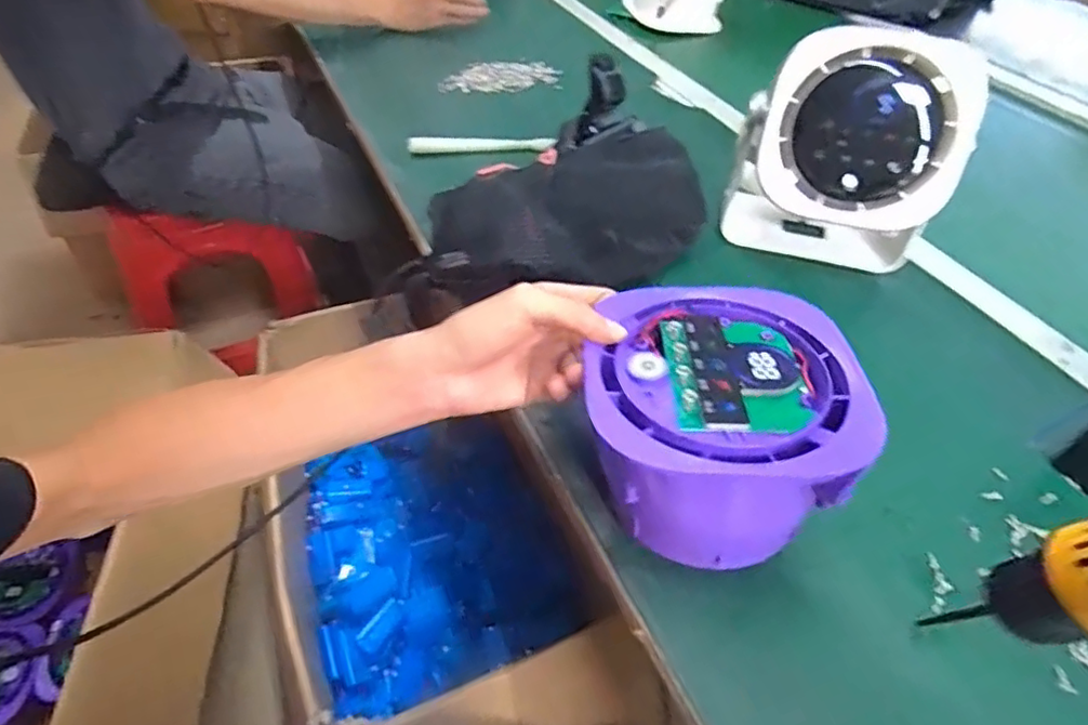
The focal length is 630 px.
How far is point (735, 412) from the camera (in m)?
0.307
